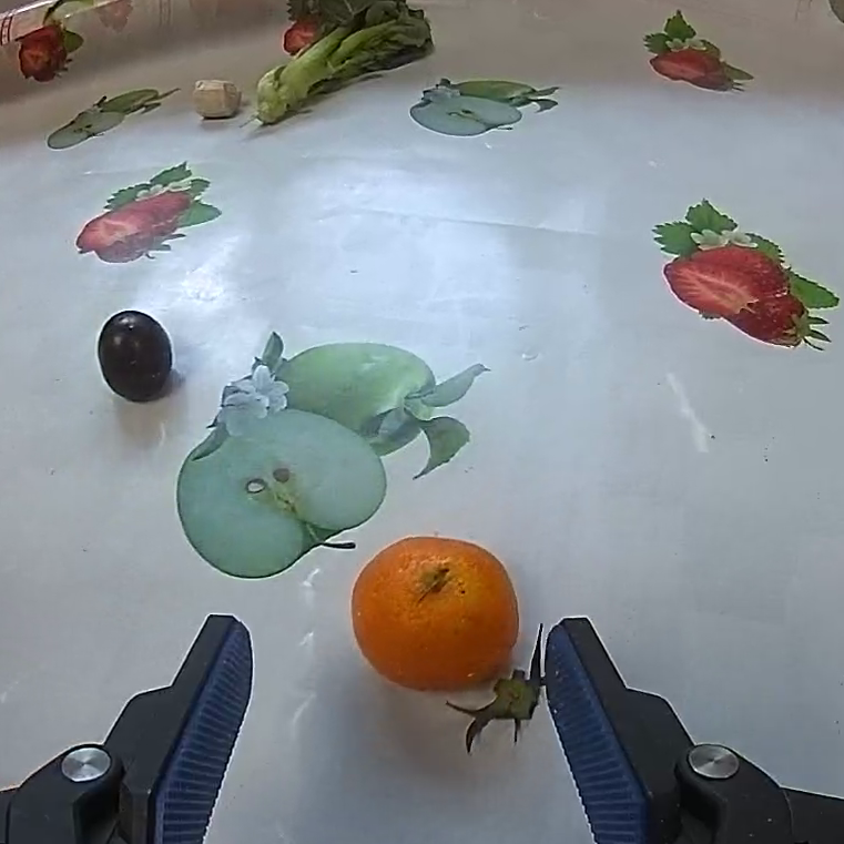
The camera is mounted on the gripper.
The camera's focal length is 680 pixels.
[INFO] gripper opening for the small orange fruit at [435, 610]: 3.5 centimeters.
